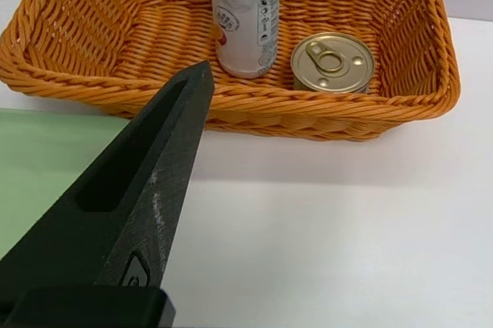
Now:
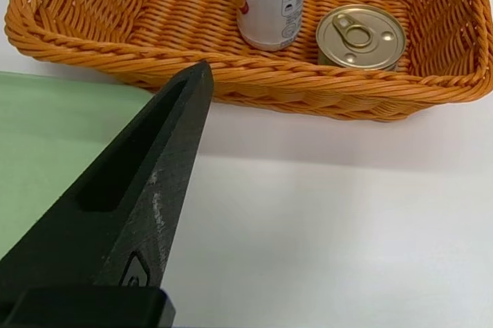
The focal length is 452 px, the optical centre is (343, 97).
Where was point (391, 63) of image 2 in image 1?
[361, 86]
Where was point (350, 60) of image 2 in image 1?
[323, 84]
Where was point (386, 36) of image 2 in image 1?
[357, 61]
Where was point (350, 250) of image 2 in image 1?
[329, 263]
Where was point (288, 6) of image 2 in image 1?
[263, 36]
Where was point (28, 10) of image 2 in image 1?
[18, 49]
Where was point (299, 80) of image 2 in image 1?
[275, 105]
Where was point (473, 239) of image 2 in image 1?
[445, 248]
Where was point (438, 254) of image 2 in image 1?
[413, 263]
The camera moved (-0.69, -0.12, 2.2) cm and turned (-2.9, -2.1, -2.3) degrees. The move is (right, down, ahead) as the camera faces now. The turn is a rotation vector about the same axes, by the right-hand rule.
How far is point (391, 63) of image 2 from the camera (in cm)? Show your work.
Match in image 1: (361, 86)
Lens distortion: small
With the camera's turn undone = (361, 86) rotated by (2.9, 2.1, 2.3) degrees = (379, 64)
Disparity in x = 379 - 391 = -12 px
Pixels from centre = 379 - 343 = 36 px
Depth = (focal length · move right - pixels from centre · move ahead) / disparity = (452 · (-0.69) - 36 · 2.2) / (-12) = (-311.88 - 79.2) / (-12) = -391.08 / (-12) = 32.6 cm
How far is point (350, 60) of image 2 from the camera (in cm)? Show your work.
Match in image 1: (323, 84)
Lens distortion: small
With the camera's turn undone = (323, 84) rotated by (2.9, 2.1, 2.3) degrees = (341, 61)
Disparity in x = 341 - 350 = -9 px, too small to triangulate
Estimated depth ≈ 32.6 cm
